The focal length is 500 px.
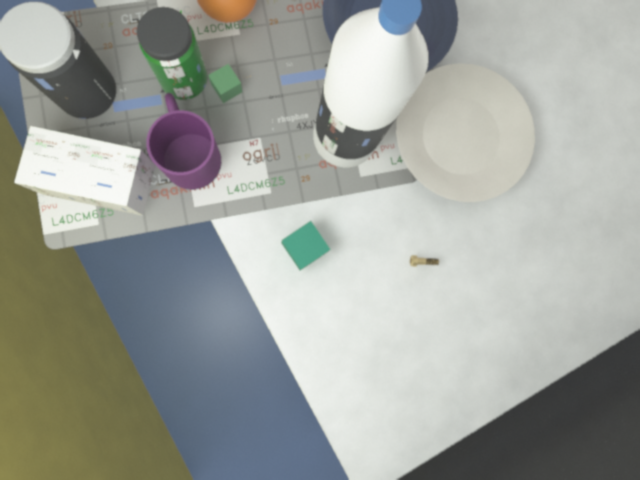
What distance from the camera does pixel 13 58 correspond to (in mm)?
508

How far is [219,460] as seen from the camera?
1.194 m

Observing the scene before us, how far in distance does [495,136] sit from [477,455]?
17.99 inches

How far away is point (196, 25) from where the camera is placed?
0.682 metres

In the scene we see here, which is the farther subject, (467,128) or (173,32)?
(467,128)

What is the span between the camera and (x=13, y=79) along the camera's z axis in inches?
49.18

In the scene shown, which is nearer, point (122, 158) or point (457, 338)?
point (122, 158)

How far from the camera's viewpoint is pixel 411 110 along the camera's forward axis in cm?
67.9

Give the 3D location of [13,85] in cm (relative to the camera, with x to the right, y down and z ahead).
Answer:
(-76.2, -38.4, 124.7)

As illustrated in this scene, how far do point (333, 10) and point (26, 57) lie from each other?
1.259 ft

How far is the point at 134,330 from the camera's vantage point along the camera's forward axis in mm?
1209

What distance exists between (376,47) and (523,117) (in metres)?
0.366

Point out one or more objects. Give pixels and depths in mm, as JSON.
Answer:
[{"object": "bottle", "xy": [369, 80], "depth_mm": 431}, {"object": "cube", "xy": [225, 83], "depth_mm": 645}, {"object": "jar", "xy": [57, 59], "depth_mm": 514}, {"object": "plate", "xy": [466, 133], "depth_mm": 694}]

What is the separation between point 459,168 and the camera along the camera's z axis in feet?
2.256

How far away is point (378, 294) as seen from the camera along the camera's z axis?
66.4cm

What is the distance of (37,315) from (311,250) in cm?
54.8

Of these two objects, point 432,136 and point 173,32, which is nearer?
point 173,32

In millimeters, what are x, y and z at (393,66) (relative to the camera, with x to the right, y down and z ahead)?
(61, -144, 417)
